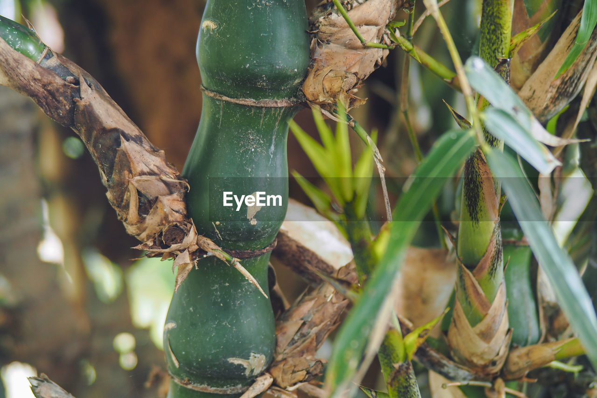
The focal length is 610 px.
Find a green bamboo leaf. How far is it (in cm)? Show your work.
Location: (393, 257)
Edge pixels: (330, 395), (456, 130)
Apparent size = √((456 - 330)² + (395 - 130)²) = 293 px
Physical size ≈ 16.0 cm
Distance = focal length · physical size / apparent size = 610 · 16.0 / 293 = 33.3 cm
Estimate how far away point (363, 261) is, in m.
0.438
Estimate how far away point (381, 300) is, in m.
0.328
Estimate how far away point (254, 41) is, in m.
0.469
